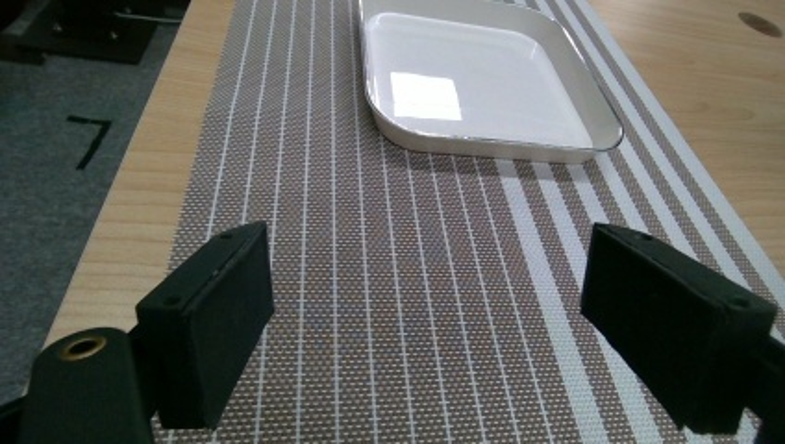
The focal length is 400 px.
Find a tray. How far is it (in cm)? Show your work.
Location: (484, 89)
Opposite edges: (366, 70), (599, 87)
Size in the image = √((599 - 366)² + (87 - 70)²) = 234 px
True size ≈ 15.1 cm
Distance = focal length × true size / size in the image = 400 × 15.1 / 234 = 25.8 cm
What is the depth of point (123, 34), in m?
1.192
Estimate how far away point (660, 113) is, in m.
0.282
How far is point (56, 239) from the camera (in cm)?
81.5
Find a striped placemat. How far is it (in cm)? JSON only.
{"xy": [428, 345], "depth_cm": 15.6}
